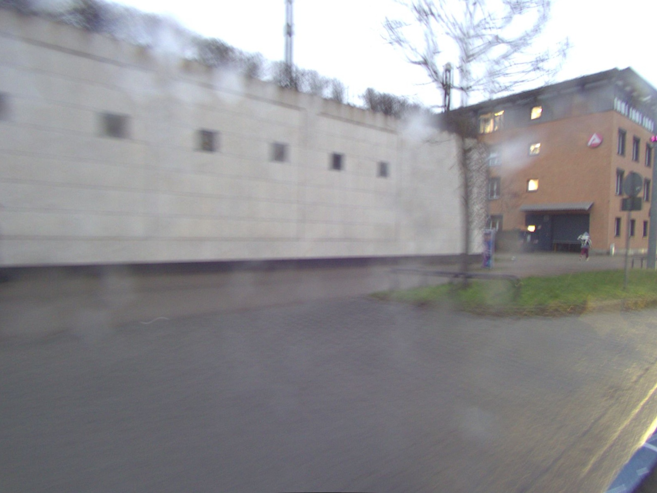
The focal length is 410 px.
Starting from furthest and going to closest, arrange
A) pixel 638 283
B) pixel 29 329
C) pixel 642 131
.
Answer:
1. pixel 642 131
2. pixel 638 283
3. pixel 29 329

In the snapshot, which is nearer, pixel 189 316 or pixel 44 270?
pixel 44 270

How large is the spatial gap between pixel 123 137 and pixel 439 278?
9178mm

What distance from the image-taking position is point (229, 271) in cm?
1164

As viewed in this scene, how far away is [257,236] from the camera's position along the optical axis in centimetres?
1272

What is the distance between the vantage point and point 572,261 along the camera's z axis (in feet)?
71.6

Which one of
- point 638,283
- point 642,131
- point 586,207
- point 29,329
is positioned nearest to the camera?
point 29,329

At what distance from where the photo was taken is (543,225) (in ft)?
118

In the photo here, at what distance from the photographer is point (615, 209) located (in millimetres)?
32017

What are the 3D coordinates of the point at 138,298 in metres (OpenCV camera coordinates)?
(-3.35, 0.89, 7.20)

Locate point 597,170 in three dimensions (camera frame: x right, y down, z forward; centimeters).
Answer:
(2146, -584, 3253)

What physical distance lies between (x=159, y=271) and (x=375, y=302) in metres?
6.27

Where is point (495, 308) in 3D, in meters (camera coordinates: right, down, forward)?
(3.06, 1.10, 7.51)

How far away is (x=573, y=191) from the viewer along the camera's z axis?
34.0m

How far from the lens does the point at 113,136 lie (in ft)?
33.1

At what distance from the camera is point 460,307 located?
291 inches

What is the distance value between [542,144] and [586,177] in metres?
4.68

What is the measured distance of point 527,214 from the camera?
1453 inches

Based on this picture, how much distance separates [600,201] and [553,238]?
14.9ft

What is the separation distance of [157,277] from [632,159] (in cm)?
3882

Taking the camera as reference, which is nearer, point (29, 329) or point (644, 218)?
point (29, 329)

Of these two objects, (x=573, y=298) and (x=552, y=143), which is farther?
(x=552, y=143)

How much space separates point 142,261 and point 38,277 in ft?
7.42
